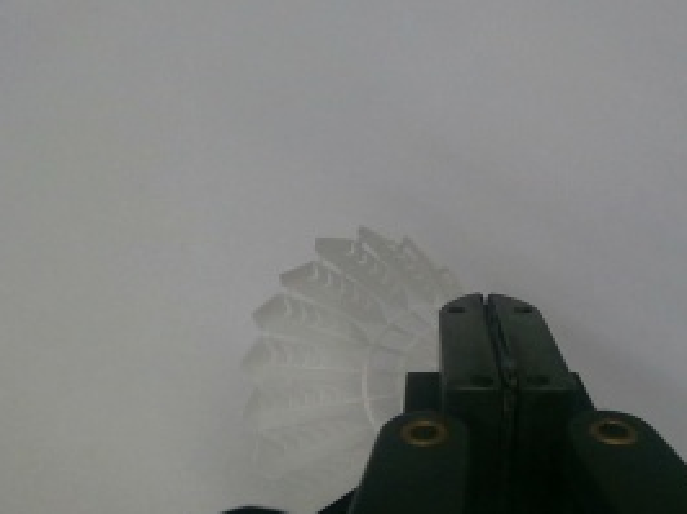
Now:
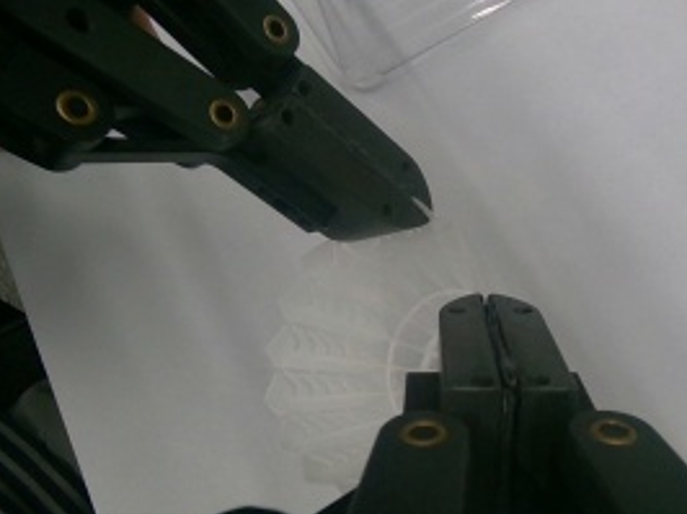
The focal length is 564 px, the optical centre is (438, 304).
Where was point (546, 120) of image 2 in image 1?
[6, 114]
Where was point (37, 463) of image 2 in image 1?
out of view
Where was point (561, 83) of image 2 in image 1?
[14, 79]
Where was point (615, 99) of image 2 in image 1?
[66, 76]
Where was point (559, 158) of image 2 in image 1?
[25, 143]
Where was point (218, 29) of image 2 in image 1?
moved
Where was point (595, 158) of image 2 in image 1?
[57, 132]
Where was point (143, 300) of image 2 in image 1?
out of view
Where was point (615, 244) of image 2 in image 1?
[89, 195]
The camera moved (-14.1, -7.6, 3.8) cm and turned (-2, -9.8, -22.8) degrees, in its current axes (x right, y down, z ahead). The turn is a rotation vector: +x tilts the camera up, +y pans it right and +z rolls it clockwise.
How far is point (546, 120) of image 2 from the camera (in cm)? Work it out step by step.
Match in image 1: (6, 114)
Lens distortion: small
With the camera's turn undone = (6, 114) rotated by (2, 9.8, 22.8) degrees = (233, -12)
Shift in x = 233 − 546 = -313 px
Pixels from centre = 233 − 438 = -205 px
Depth = (focal length × move right − pixels from centre × move ahead) / shift = (564 × (-14.1) − (-205) × 3.8) / (-313) = (-7952.4 − (-779)) / (-313) = -7173.4 / (-313) = 22.9 cm
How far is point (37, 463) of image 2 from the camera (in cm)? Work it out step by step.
Match in image 1: out of view, so can't triangulate
Estimated depth ≈ 29.7 cm
